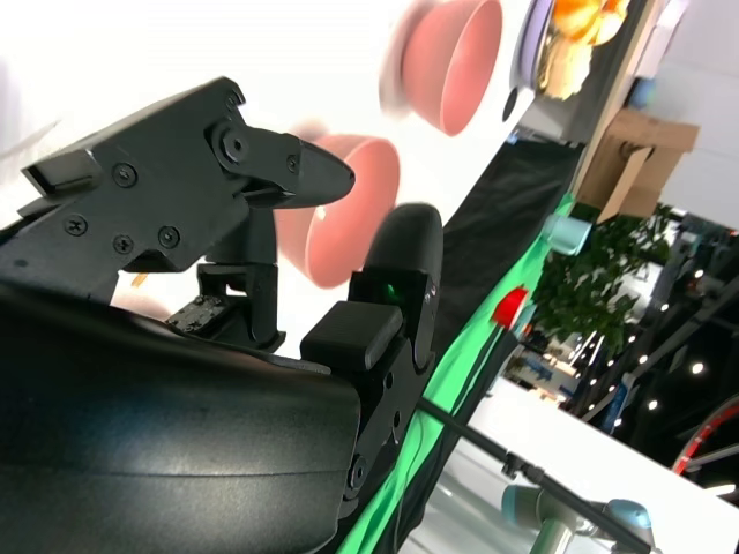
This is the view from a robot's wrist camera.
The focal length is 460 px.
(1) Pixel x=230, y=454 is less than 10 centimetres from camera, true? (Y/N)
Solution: Y
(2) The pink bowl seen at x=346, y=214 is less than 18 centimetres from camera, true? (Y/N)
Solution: N
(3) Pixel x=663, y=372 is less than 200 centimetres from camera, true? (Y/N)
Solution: N
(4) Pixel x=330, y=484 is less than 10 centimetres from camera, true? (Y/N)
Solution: Y
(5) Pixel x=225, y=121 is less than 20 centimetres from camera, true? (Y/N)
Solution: Y
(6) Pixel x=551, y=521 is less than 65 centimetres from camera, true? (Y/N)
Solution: N
